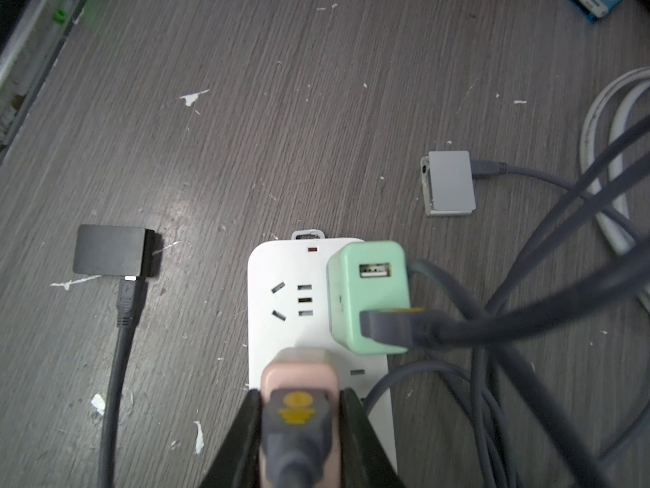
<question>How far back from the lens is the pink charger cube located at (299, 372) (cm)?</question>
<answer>8.7 cm.</answer>
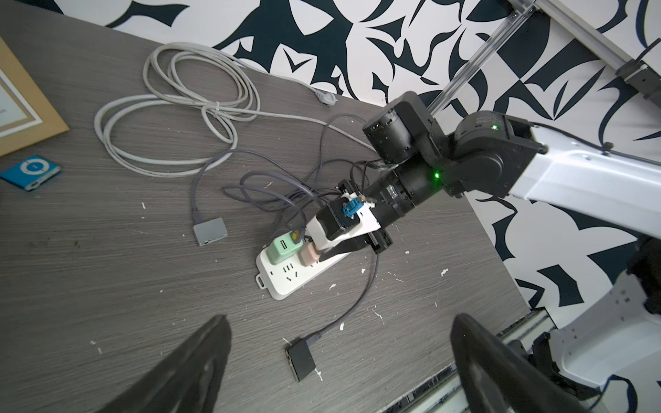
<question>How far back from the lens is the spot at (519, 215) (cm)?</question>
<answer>73.1 cm.</answer>
